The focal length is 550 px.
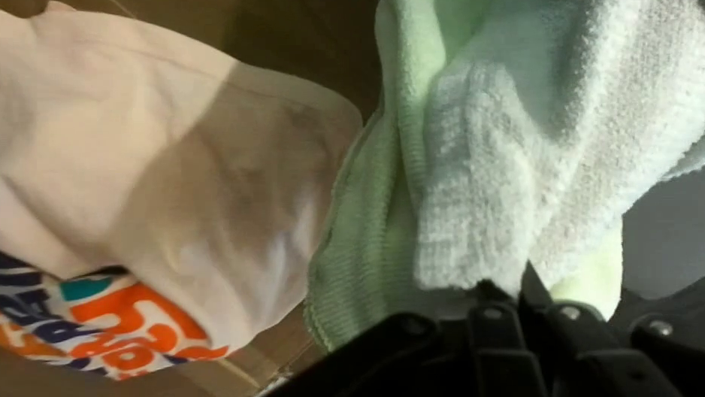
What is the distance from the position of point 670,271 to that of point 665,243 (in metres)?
0.057

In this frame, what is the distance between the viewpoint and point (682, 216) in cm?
78.9

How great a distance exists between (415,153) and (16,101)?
0.818 ft

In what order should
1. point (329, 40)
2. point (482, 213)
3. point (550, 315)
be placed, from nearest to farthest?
point (550, 315)
point (482, 213)
point (329, 40)

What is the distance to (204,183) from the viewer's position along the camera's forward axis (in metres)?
0.344

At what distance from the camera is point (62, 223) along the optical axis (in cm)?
32.0

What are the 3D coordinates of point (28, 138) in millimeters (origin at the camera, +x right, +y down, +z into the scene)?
(-170, -31, 308)

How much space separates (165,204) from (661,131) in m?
0.272

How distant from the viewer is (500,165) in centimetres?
15.1

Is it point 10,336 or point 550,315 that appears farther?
point 10,336

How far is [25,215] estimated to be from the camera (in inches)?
12.40

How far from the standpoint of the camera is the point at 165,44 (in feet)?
1.092

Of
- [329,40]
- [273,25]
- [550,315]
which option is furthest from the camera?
[329,40]

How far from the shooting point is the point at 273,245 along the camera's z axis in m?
0.363

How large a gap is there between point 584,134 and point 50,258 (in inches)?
11.83

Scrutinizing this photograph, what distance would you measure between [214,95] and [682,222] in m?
0.743

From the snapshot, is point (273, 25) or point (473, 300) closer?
point (473, 300)

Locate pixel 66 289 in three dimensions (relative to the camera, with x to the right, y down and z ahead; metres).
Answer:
(-0.168, 0.054, 0.342)

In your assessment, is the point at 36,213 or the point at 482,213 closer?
the point at 482,213

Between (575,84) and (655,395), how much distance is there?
97mm

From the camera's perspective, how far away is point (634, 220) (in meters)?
0.797

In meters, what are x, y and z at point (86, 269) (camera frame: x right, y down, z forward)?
(-0.158, 0.043, 0.343)

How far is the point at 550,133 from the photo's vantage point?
15.7 centimetres
